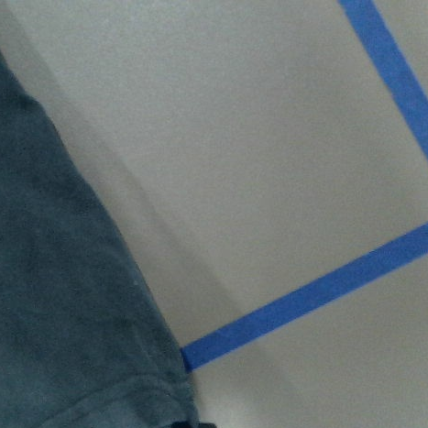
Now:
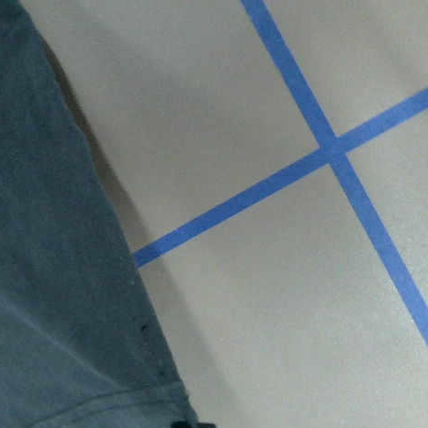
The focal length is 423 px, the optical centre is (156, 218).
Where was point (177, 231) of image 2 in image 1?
[220, 333]
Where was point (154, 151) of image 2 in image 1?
[188, 207]
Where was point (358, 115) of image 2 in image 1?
out of view
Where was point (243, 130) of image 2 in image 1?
[329, 179]
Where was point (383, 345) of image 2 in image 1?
out of view
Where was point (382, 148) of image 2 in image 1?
out of view
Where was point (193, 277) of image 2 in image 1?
[243, 407]
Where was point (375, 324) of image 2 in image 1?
out of view
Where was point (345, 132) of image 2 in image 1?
out of view
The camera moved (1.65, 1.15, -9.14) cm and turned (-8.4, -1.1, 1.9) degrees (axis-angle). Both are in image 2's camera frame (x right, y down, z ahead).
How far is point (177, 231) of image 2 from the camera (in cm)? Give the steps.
Same point in image 1: (220, 333)
Lens distortion: small
With the camera's turn undone = (220, 333) rotated by (8.4, 1.1, -1.9) degrees = (229, 267)
Disparity in x = 229 − 177 = 52 px
Pixels from centre = 229 − 156 = 73 px
Depth = (focal length × move right − pixels from centre × move ahead) ÷ disparity = (423 × 1.65 − 73 × (-9.14)) ÷ 52 = (697.95 − (-667.22)) ÷ 52 = 1365.17 ÷ 52 = 26.3 cm
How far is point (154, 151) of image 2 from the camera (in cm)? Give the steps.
Same point in image 1: (188, 207)
Lens distortion: small
With the camera's turn undone = (188, 207) rotated by (8.4, 1.1, -1.9) degrees = (195, 143)
Disparity in x = 195 − 154 = 41 px
Pixels from centre = 195 − 156 = 39 px
Depth = (focal length × move right − pixels from centre × move ahead) ÷ disparity = (423 × 1.65 − 39 × (-9.14)) ÷ 41 = (697.95 − (-356.46)) ÷ 41 = 1054.41 ÷ 41 = 25.7 cm
